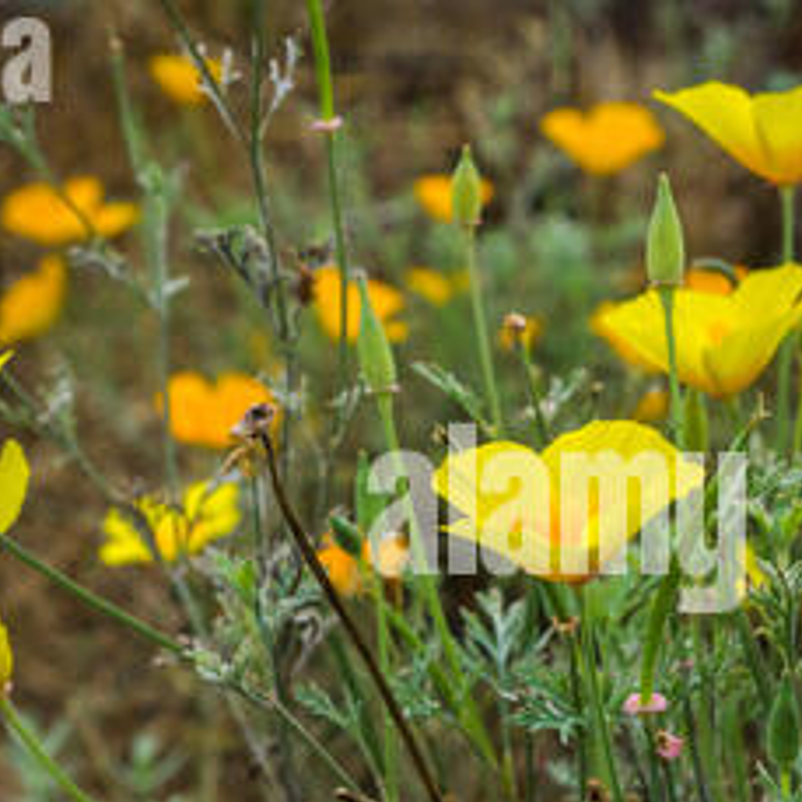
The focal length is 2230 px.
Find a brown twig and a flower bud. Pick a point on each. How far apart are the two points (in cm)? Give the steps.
Brown twig: at (408, 744), depth ~ 41.3 cm
Flower bud: at (376, 348), depth ~ 41.8 cm
Gap across the image ~ 7.4 cm
Depth gap = 41.8 - 41.3 = 0.5 cm
Straight-line distance = sqrt(gap across the image**2 + depth gap**2) = sqrt(7.4**2 + 0.5**2) = 7.4 cm
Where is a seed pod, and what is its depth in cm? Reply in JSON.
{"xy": [663, 239], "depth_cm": 40.1}
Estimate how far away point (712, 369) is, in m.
0.41
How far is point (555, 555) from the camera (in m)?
0.36
